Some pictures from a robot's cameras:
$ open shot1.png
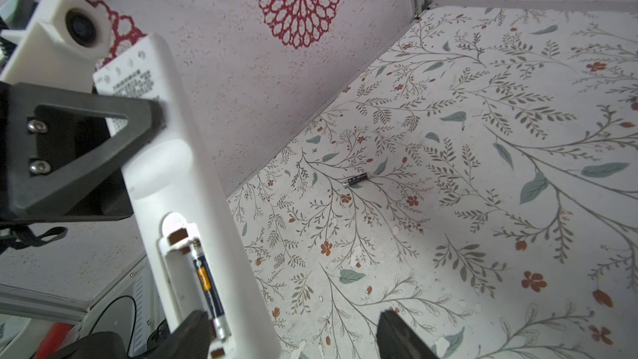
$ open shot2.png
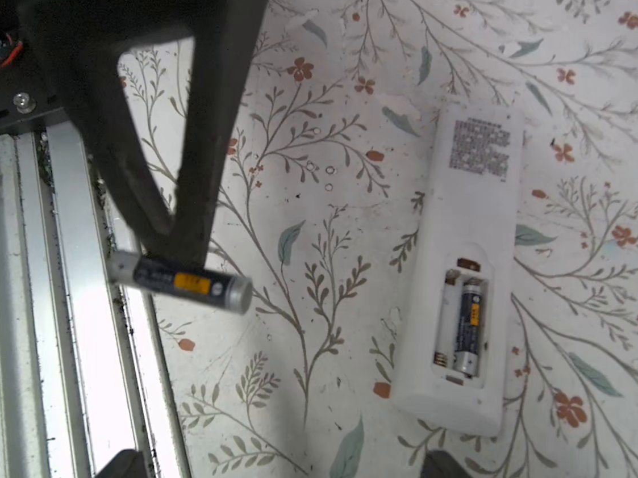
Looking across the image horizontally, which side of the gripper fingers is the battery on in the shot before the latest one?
left
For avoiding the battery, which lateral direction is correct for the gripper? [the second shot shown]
left
